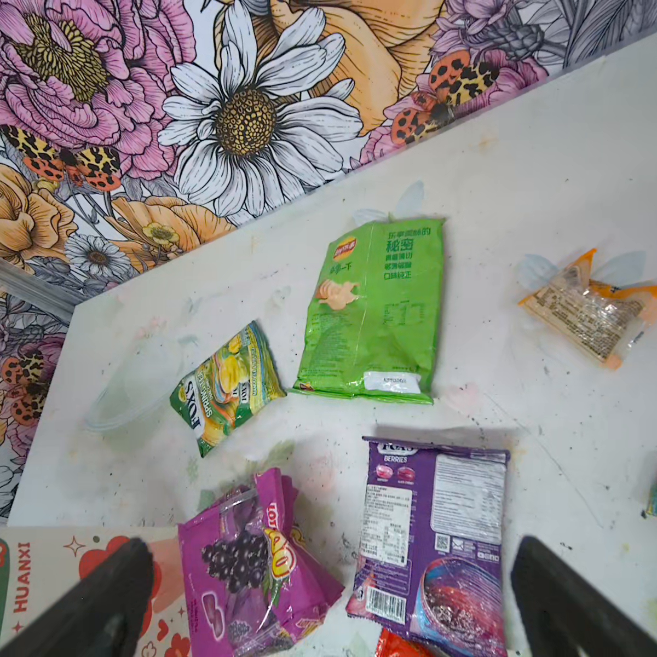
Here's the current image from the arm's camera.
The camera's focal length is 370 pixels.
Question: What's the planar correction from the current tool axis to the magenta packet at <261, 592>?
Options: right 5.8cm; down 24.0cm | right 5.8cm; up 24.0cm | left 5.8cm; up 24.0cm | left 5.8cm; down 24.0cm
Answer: left 5.8cm; down 24.0cm

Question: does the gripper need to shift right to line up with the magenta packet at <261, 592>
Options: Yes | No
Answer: No

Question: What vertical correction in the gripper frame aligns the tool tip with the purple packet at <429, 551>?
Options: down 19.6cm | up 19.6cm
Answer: down 19.6cm

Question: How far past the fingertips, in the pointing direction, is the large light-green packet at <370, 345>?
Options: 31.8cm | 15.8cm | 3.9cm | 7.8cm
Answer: 31.8cm

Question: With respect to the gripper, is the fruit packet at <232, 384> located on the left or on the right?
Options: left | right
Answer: left

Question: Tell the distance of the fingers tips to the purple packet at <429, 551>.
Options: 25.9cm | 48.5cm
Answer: 25.9cm

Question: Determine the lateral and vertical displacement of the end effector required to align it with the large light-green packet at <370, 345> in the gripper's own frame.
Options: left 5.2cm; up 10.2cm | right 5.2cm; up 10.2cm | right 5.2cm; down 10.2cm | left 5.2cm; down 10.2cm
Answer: right 5.2cm; down 10.2cm

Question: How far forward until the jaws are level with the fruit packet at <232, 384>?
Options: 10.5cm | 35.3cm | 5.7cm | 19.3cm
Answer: 35.3cm

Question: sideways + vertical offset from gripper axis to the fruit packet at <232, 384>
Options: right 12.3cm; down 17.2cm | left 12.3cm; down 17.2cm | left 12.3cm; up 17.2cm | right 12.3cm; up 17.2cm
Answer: left 12.3cm; down 17.2cm

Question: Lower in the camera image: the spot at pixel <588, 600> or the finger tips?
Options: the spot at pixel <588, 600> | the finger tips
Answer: the spot at pixel <588, 600>

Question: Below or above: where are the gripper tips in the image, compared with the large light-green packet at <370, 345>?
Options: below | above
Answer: below

